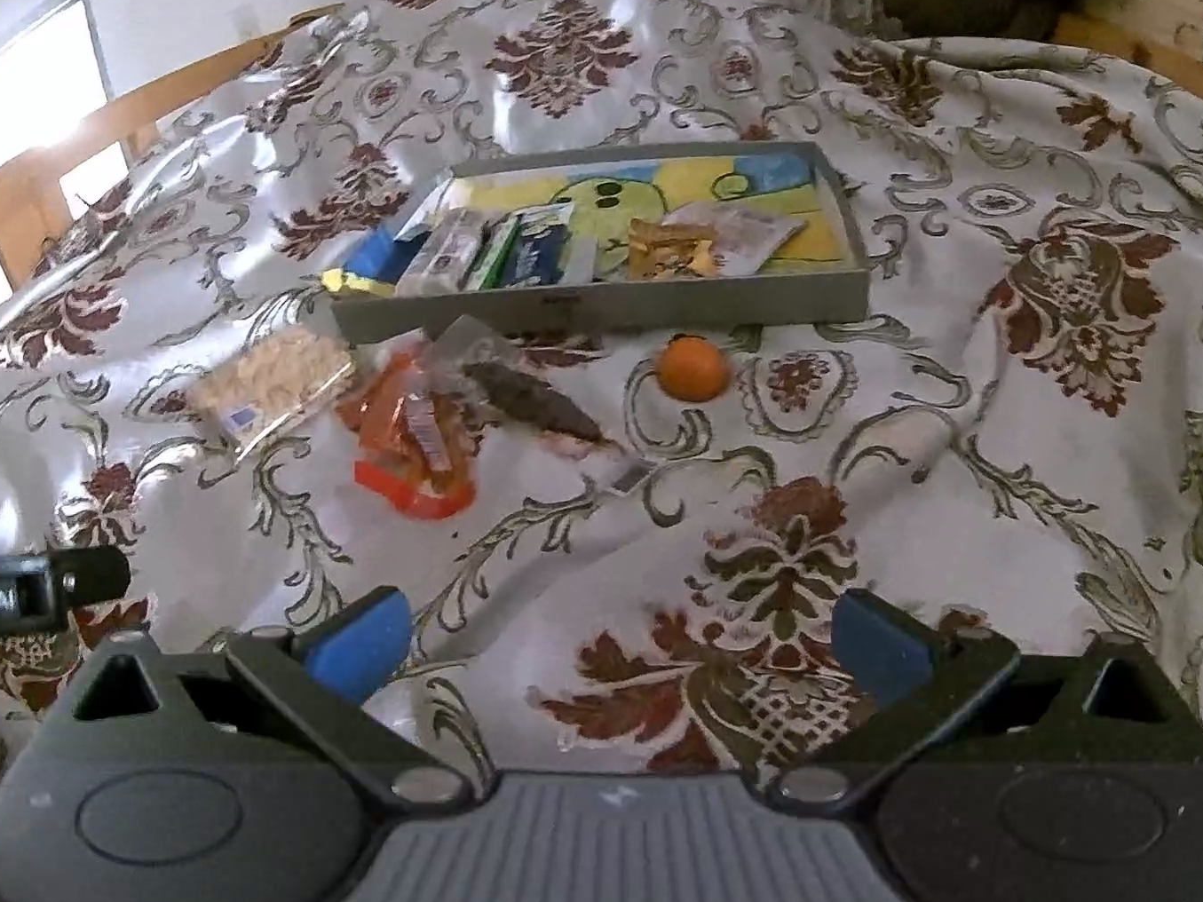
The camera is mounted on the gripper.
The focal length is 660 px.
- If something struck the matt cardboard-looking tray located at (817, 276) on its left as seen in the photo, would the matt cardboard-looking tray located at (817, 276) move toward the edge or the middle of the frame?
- the edge
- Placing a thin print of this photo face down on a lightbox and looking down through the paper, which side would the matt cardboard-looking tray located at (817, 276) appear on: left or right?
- left
